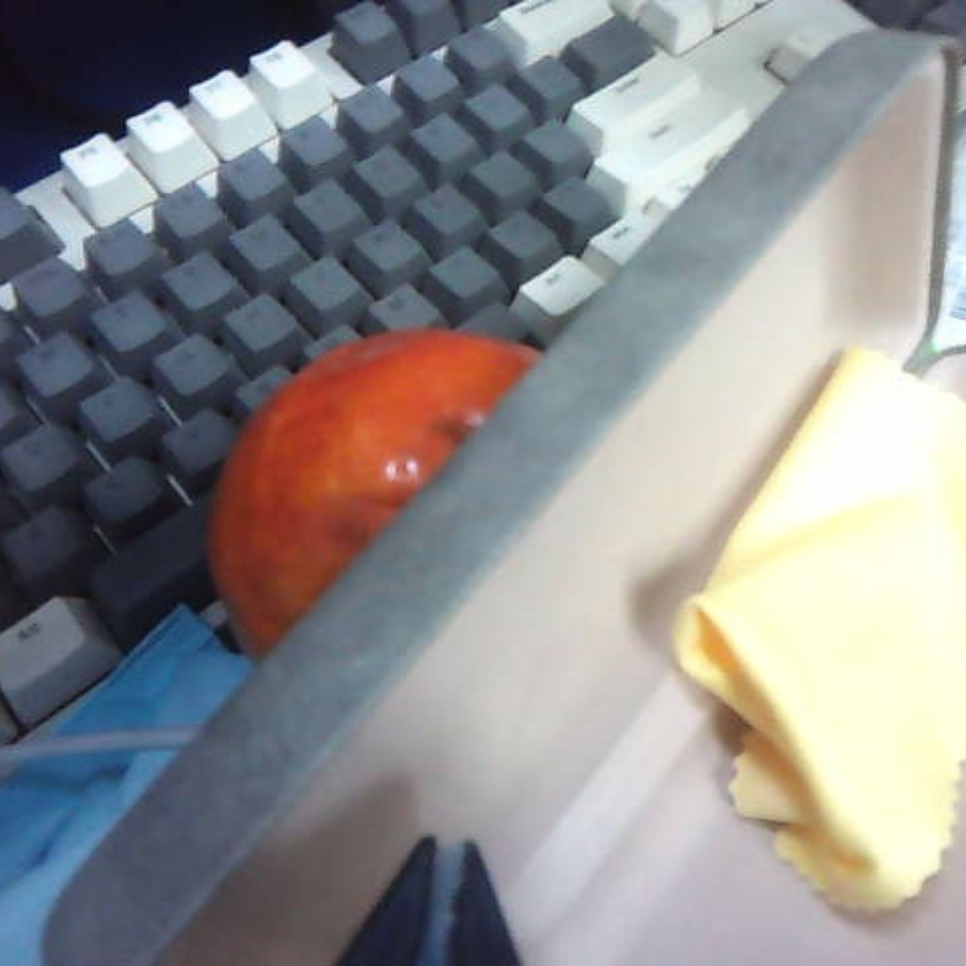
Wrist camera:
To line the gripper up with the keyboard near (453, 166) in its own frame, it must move 3.5 centimetres up.
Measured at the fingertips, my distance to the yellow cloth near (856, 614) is 7.3 centimetres.
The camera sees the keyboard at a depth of 24.7 centimetres.
